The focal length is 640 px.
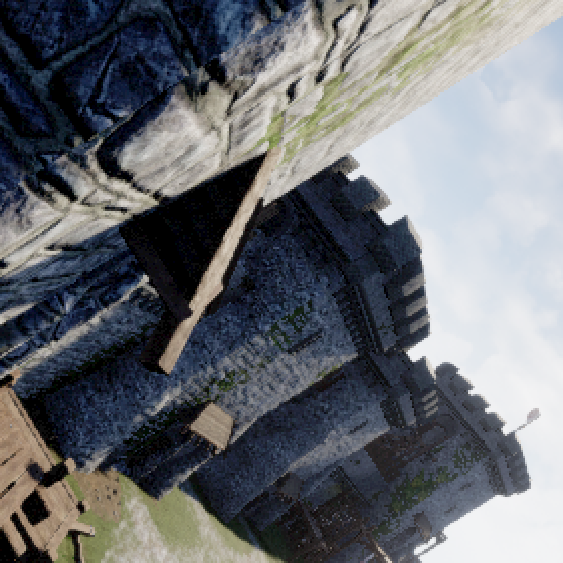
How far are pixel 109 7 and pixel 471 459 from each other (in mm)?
71281

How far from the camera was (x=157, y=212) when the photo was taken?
473 centimetres

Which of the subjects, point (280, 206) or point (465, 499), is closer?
point (280, 206)

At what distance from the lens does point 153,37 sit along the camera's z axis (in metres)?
2.56

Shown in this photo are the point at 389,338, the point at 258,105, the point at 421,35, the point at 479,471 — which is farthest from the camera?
the point at 479,471

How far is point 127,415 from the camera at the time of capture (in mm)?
26966

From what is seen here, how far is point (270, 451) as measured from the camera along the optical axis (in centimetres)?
4505

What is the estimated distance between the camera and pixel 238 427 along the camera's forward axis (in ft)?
115

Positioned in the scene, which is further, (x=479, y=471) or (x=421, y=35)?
(x=479, y=471)

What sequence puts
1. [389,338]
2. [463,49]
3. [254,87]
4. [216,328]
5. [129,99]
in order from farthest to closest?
1. [389,338]
2. [216,328]
3. [463,49]
4. [254,87]
5. [129,99]

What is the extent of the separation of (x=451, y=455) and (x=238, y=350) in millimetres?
47804

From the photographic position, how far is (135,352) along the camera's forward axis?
89.7 feet

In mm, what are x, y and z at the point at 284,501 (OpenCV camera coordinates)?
(-36, 16013, 49668)

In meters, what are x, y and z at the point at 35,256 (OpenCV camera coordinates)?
(-1.44, -0.16, 3.63)

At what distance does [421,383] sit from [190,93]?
4366 centimetres

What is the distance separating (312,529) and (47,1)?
56.3 meters

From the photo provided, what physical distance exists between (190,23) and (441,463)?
71302 mm

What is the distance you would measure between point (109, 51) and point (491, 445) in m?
71.1

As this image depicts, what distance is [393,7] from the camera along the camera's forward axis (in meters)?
3.20

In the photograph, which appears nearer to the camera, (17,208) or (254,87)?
(17,208)

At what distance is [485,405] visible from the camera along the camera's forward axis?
232ft

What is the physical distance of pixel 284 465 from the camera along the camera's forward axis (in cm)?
4500

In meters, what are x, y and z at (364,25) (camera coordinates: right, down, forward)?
(0.41, -1.31, 3.20)
